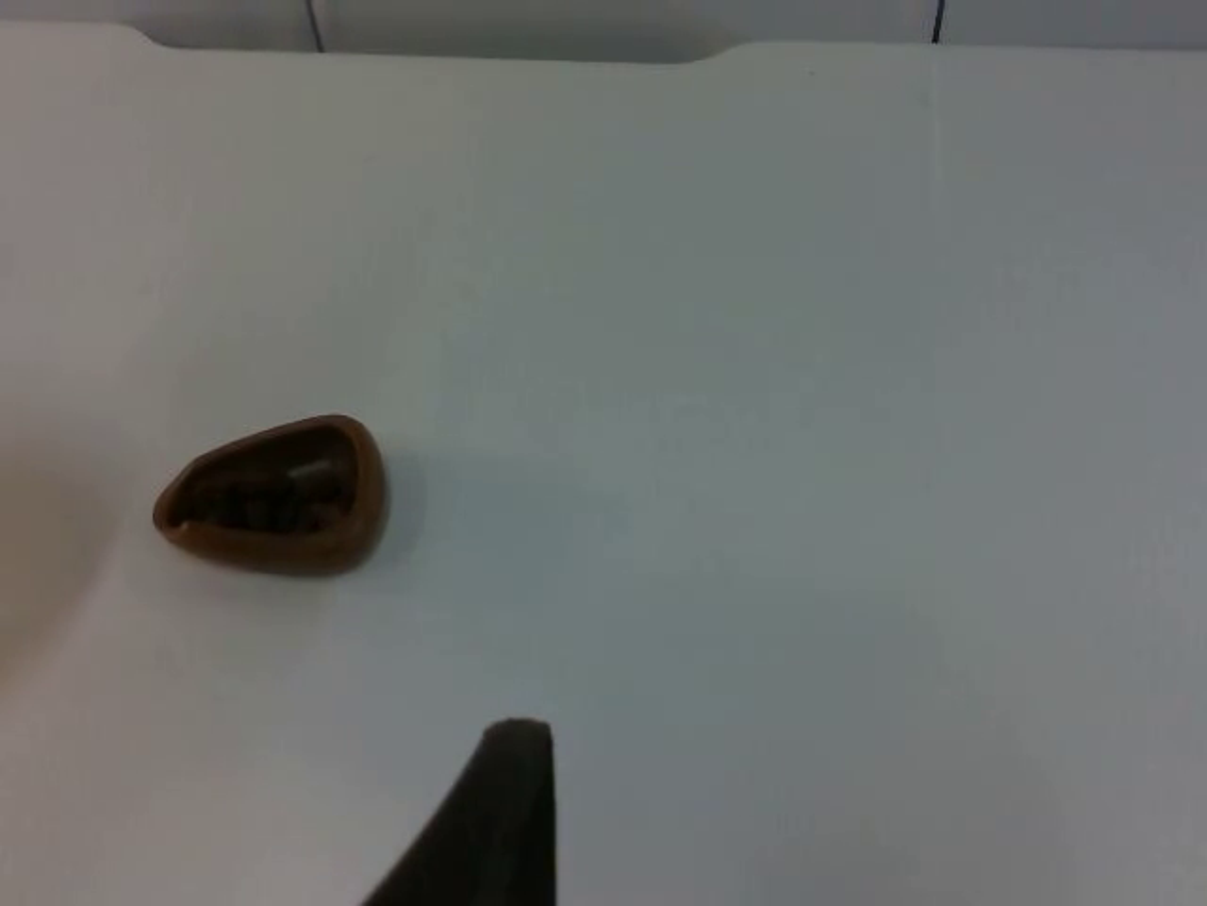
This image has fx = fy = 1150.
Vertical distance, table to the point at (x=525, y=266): 0 mm
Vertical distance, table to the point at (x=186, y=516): 15 mm
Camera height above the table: 386 mm
